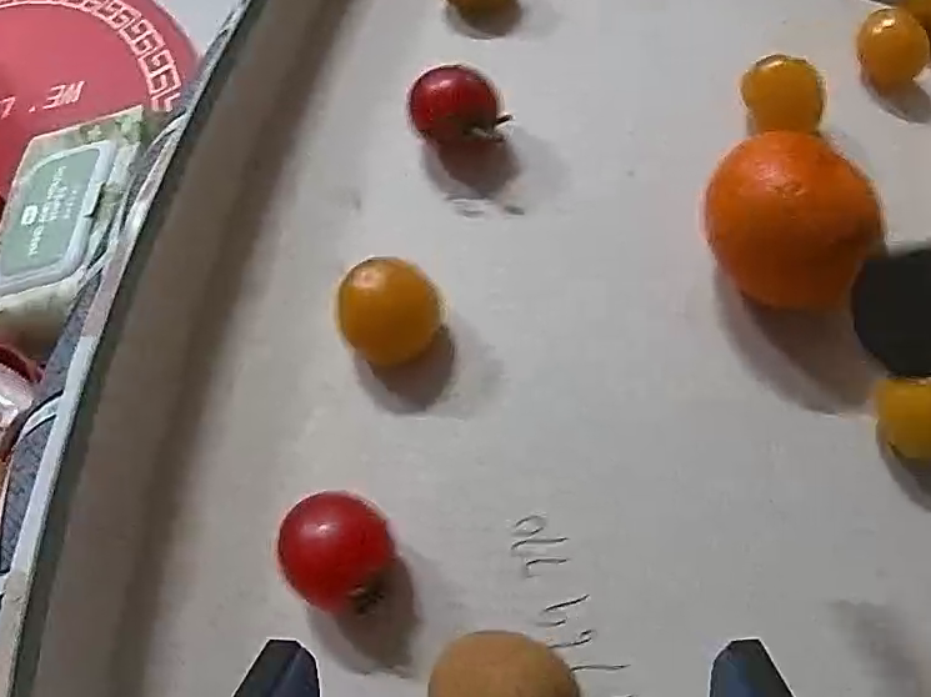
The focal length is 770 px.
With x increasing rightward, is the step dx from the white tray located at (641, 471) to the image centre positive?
No

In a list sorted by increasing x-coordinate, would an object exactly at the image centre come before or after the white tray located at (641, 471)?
Before

